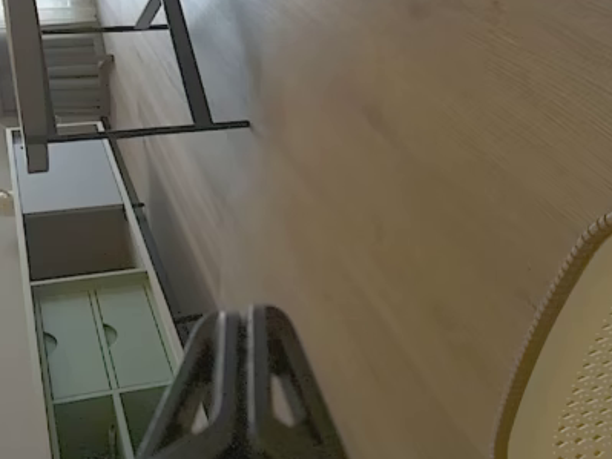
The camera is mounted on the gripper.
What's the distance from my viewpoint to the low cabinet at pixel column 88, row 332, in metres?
1.81 metres
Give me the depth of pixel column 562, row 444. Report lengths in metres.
0.59 metres
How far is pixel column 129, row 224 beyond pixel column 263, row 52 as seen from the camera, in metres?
0.81 metres
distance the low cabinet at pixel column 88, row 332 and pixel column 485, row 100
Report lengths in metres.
1.27 metres
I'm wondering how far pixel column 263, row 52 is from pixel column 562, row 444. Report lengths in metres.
1.05 metres
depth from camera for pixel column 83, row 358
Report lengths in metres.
1.73 metres
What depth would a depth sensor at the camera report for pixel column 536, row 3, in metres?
0.73 metres
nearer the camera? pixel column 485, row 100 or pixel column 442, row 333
pixel column 485, row 100
